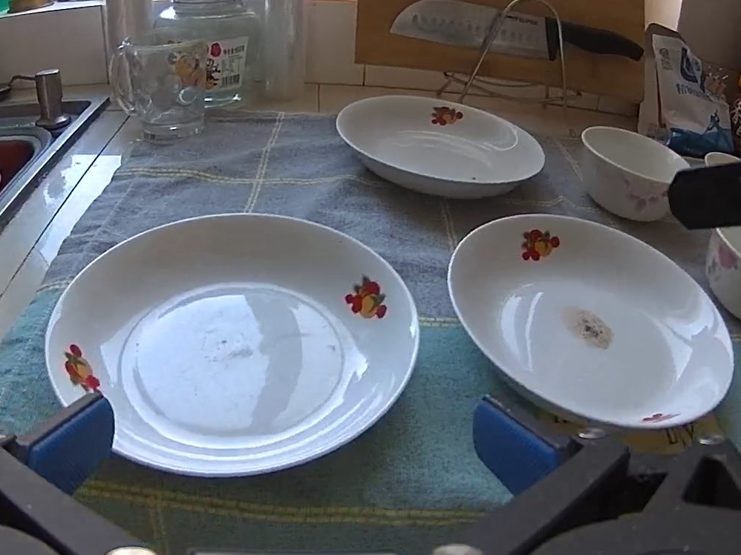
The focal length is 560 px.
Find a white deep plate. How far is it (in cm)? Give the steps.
Pixel: (236, 344)
Opposite edges: (46, 355), (418, 334)
Apparent span = √((418 − 46)² + (355 − 334)²) = 373 px
Physical span ≈ 17.5 cm
Distance = focal length × physical span / apparent span = 560 × 17.5 / 373 = 26.3 cm
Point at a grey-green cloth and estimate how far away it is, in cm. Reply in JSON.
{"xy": [245, 163], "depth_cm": 45.7}
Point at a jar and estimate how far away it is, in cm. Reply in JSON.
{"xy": [211, 12], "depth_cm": 52.1}
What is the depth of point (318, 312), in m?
0.302
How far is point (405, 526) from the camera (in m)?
0.209
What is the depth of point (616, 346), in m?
0.283
